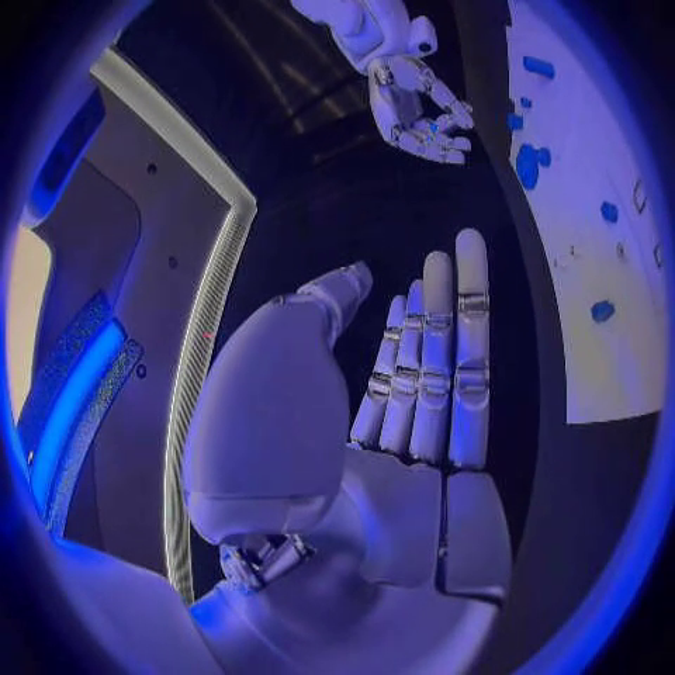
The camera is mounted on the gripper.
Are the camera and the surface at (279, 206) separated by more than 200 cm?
No.
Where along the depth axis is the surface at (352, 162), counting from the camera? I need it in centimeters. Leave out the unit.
104.1
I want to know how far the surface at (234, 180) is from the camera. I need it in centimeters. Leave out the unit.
113.2
